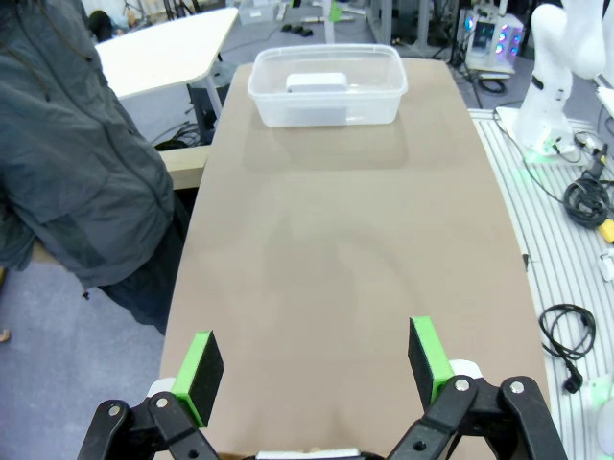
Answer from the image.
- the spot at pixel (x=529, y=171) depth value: 0.78 m
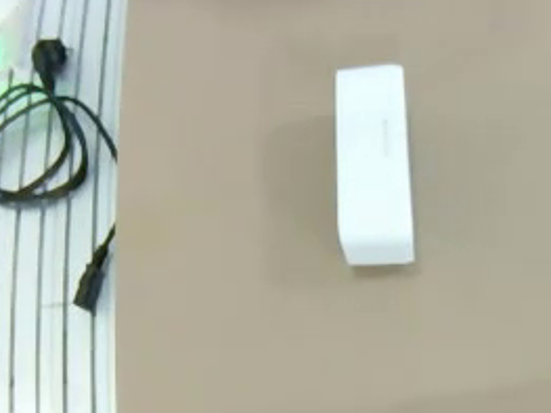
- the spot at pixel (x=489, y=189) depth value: 0.55 m
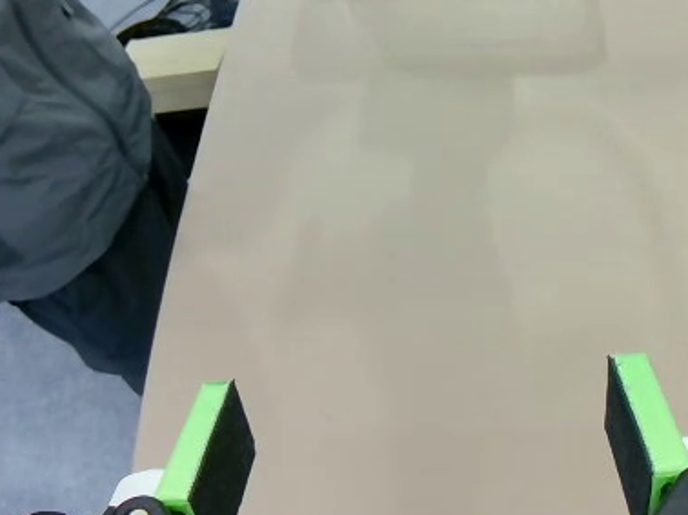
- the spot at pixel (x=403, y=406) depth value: 0.50 m
